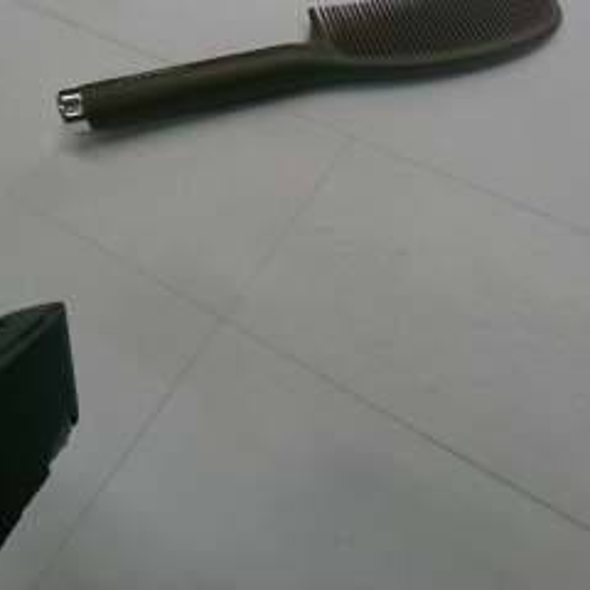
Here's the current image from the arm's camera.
Packing a shelf left to right in the order shown in the photo, does the ridged blade go in before or after the handle?
=> after
Is the list [the ridged blade, the handle] already sorted by image x from largest to smallest, with x growing rightward?
=> yes
